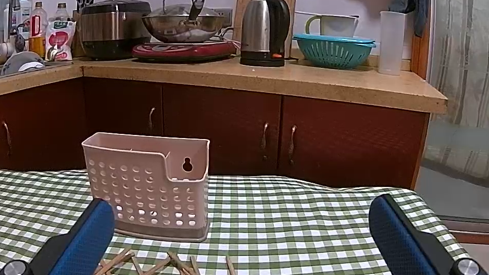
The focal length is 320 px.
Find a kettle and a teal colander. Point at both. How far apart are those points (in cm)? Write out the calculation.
Kettle: pixel (265, 24), depth ≈ 97.4 cm
Teal colander: pixel (322, 50), depth ≈ 100.7 cm
Offset across the image ≈ 20.4 cm
Depth offset = 100.7 - 97.4 = 3.3 cm
Straight-line distance = √(offset across the image² + depth offset²) = √(20.4² + 3.3²) = 20.7 cm
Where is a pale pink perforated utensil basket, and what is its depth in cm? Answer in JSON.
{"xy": [154, 180], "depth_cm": 41.9}
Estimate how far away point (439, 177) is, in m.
1.406
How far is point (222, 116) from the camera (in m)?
0.863
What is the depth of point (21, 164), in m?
0.809
